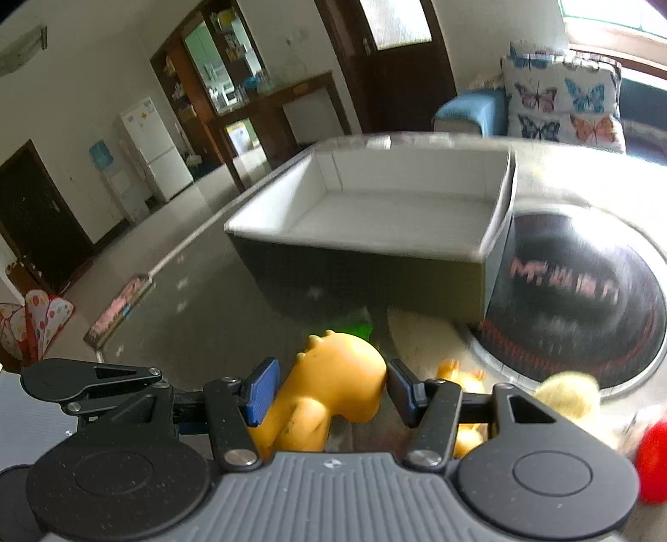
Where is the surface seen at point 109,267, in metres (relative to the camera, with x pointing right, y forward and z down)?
(-2.578, 2.966, -0.085)

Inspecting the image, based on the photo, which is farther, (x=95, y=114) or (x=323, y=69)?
(x=95, y=114)

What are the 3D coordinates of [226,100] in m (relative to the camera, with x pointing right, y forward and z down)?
(-1.609, 4.103, -2.620)

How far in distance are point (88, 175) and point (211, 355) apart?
4600mm

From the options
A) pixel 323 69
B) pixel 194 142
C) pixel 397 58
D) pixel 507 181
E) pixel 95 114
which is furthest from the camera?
pixel 194 142

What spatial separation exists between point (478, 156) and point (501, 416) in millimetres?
316

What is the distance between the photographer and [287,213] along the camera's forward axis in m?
0.423

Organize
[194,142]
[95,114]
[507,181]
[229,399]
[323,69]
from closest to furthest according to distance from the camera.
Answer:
[229,399] < [507,181] < [323,69] < [95,114] < [194,142]

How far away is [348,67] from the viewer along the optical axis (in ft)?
6.741

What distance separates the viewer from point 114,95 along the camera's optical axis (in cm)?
309.4

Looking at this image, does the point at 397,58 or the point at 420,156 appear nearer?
the point at 420,156

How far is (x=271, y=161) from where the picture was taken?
3339 mm

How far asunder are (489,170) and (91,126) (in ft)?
15.743

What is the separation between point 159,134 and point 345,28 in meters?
2.854

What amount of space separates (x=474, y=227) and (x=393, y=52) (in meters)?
2.309

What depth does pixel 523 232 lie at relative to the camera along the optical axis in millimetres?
295

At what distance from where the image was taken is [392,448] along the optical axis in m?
0.179

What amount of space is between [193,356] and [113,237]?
4535 mm

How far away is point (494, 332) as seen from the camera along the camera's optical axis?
223 millimetres

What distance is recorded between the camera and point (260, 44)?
229.8cm

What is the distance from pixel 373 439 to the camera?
0.617 feet

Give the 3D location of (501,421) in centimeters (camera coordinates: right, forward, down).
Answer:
(4.2, 6.4, 3.7)

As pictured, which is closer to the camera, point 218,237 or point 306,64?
point 218,237
